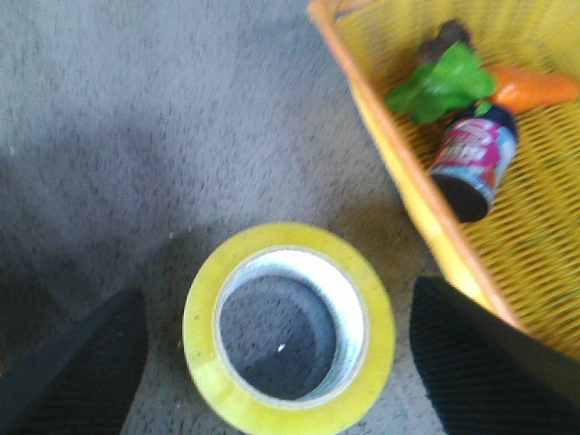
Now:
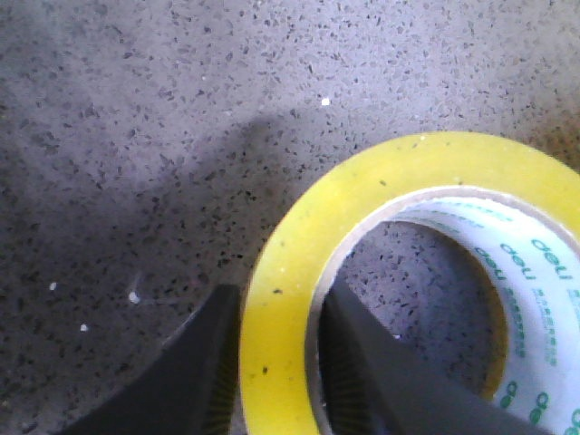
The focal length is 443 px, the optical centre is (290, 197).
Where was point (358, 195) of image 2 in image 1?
[227, 266]
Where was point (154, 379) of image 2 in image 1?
on the gripper
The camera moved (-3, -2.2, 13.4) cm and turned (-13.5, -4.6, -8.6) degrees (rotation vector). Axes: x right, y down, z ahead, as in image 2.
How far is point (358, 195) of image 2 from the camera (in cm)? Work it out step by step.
Match in image 1: (227, 266)
Lens distortion: small
With the camera's turn undone = (227, 266) rotated by (13.5, 4.6, 8.6) degrees = (262, 154)
Disparity in x = 262 - 358 = -96 px
Pixels from centre = 262 - 290 = -28 px
Depth = (focal length * move right - pixels from centre * move ahead) / disparity = (443 * (-3) - (-28) * 13.4) / (-96) = (-1329 - (-375.2)) / (-96) = -953.8 / (-96) = 9.9 cm
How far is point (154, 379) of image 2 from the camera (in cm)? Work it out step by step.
Match in image 1: it moves with the camera, so can't triangulate
Depth by eye ~ 6.8 cm
